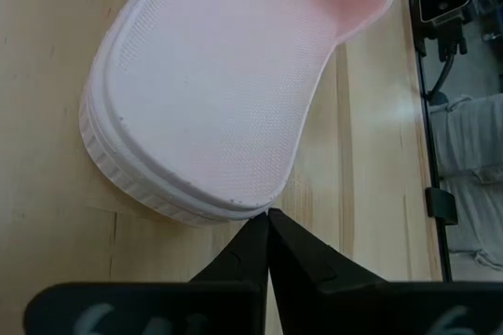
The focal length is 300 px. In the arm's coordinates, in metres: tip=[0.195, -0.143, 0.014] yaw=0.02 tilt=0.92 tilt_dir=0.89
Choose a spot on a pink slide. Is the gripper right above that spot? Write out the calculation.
Pink slide: at (209, 65)
Spot straight below the gripper: (222, 229)
Error right in the picture ≈ -0.028 m
Error up in the picture ≈ 0.053 m
Picture right, in the arm's axes = (cos(yaw), sin(yaw)) = (cos(0.02), sin(0.02)) = (1.000, 0.020)
Picture up, in the arm's axes = (-sin(yaw), cos(yaw)) = (-0.020, 1.000)
Move = error right × picture right + error up × picture up = -0.028 × (1.000, 0.020) + 0.053 × (-0.020, 1.000) = (-0.029, 0.052) m
Goal = tip + move = (0.195, -0.143) + (-0.029, 0.052) = (0.166, -0.091) m
Length of the move = √((-0.029)² + 0.052²) = 0.060 m
Lined up (within 0.02 m)? 0.060 ≥ 0.02, so no
